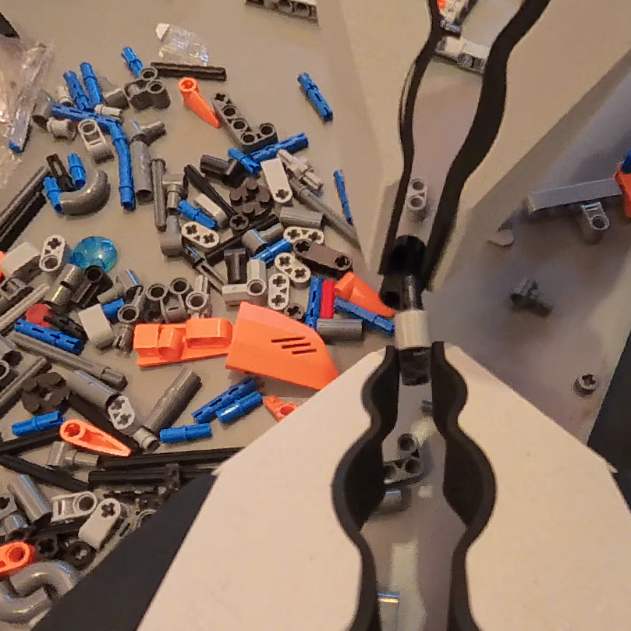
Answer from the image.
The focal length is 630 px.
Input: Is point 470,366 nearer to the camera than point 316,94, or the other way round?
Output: Point 470,366, I think.
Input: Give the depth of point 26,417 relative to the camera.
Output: Point 26,417 sits about 9.0 inches away.
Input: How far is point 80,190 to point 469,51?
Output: About 6.7 inches, straight-line.
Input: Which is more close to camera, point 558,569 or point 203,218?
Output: Point 558,569 is nearer.
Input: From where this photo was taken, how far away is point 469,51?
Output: The camera is 11.2 inches from point 469,51.
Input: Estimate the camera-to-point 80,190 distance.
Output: Roughly 10.5 inches.
